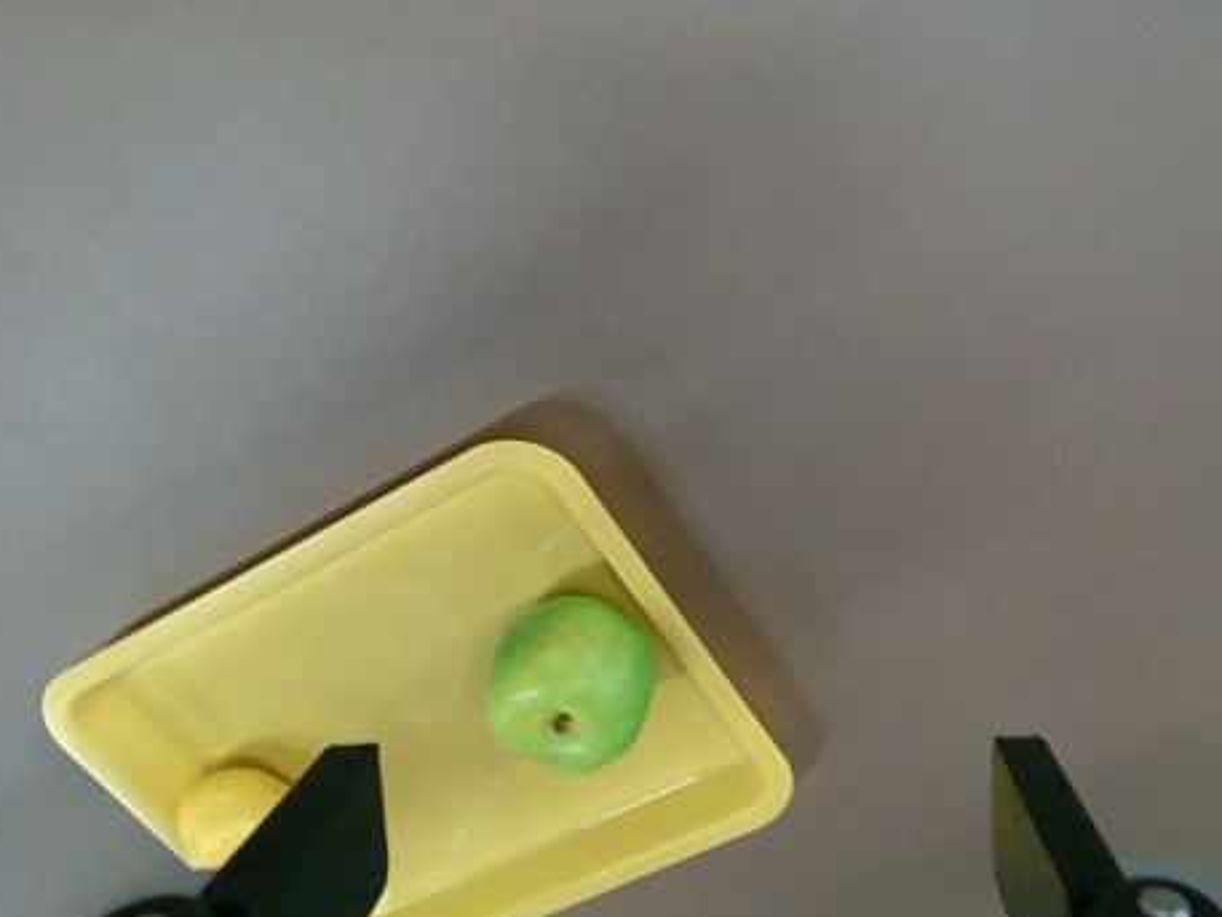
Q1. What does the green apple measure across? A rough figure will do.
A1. 8 cm.

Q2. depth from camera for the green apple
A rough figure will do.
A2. 48 cm.

